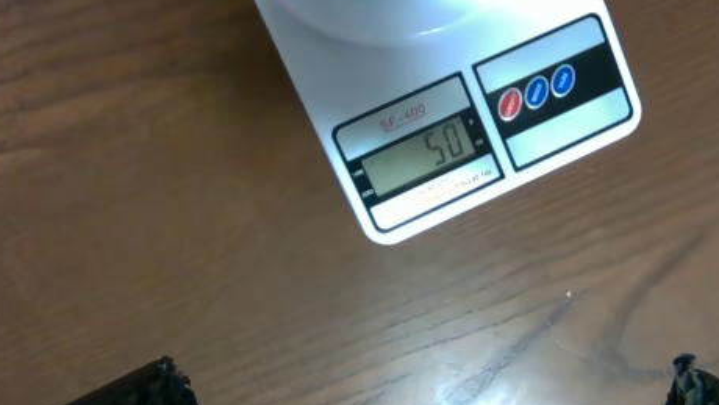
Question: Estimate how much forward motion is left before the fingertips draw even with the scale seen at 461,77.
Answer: Moving straight along its axis, the tool tip reaches the level of the scale seen at 461,77 after 17.3 cm.

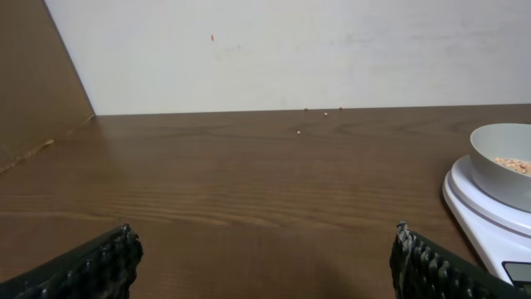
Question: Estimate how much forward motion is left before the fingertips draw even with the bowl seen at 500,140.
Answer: Moving straight along its axis, the tool tip reaches the level of the bowl seen at 500,140 after 21.8 cm.

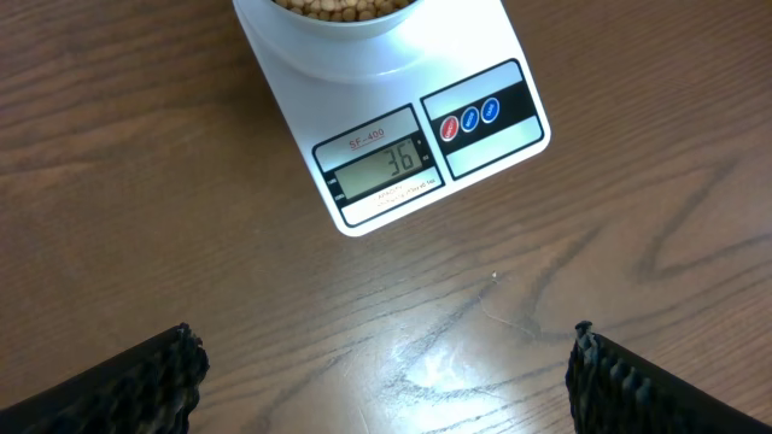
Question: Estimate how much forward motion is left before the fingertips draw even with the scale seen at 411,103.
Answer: Moving straight along its axis, the tool tip reaches the level of the scale seen at 411,103 after 17.4 cm.

